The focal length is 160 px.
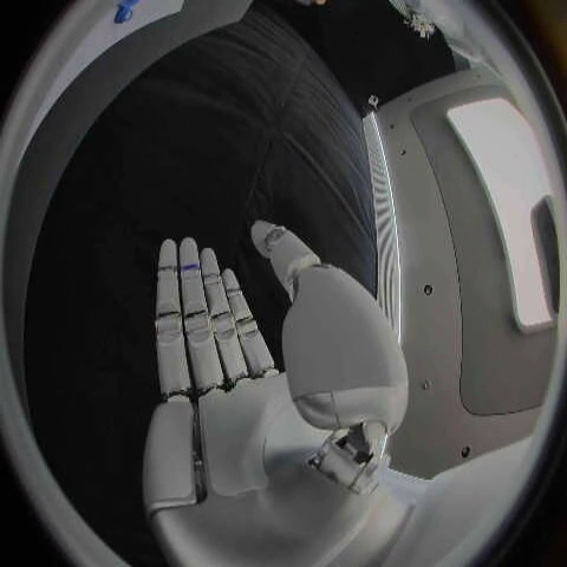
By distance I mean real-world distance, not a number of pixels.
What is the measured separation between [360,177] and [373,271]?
0.675 m

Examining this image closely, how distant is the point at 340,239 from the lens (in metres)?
0.896

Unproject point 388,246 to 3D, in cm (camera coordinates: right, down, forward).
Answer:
(102.0, -28.0, 128.2)

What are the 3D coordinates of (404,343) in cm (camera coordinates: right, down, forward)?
(113.3, 43.2, 114.8)

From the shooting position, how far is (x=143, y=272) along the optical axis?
14.33 inches

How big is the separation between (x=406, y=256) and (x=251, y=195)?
1.509 m

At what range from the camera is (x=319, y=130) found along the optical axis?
924 millimetres

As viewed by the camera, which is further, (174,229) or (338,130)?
(338,130)

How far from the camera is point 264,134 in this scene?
2.138 feet

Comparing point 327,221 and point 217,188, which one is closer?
point 217,188

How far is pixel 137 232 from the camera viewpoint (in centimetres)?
35.6

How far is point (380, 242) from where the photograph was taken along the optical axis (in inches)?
47.90

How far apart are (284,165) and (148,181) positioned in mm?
592

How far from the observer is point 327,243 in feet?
2.711

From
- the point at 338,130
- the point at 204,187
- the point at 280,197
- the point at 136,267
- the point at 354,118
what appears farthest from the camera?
the point at 354,118

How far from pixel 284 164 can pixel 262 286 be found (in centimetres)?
49.8

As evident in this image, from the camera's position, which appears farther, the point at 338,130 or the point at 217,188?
the point at 338,130

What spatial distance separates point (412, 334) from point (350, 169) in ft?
4.147

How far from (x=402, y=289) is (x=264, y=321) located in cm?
139.3

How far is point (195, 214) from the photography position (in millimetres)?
471

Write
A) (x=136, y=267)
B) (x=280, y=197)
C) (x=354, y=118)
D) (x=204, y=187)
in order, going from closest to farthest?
(x=136, y=267), (x=204, y=187), (x=280, y=197), (x=354, y=118)

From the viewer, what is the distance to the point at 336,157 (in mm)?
989

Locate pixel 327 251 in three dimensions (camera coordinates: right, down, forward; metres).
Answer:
(0.257, -0.138, 0.819)
